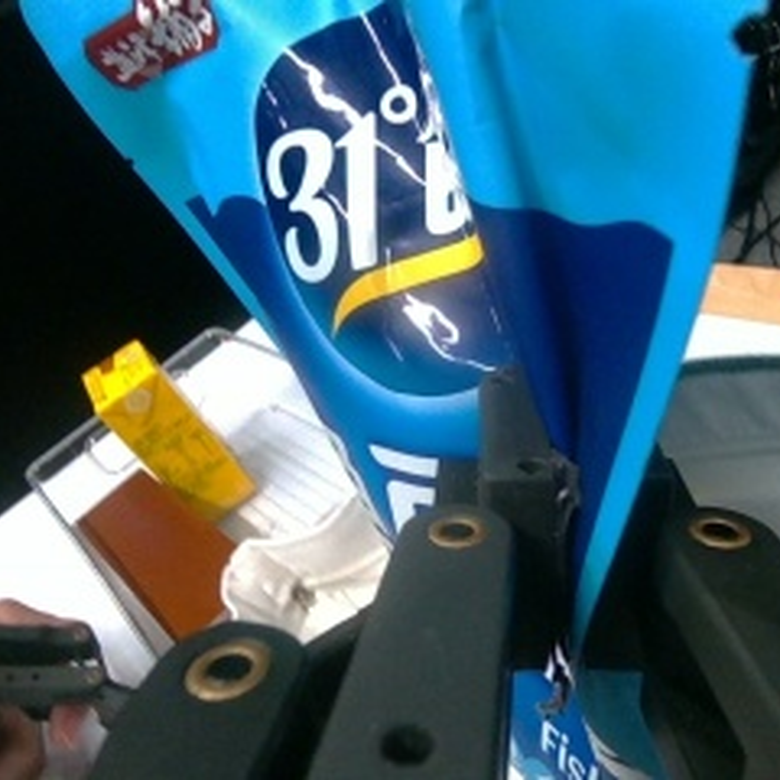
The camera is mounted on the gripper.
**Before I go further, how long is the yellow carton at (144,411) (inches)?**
About 4.7 in.

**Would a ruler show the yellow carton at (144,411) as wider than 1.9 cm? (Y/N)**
Y.

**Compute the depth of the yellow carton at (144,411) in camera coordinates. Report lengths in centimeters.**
About 41.1 cm.

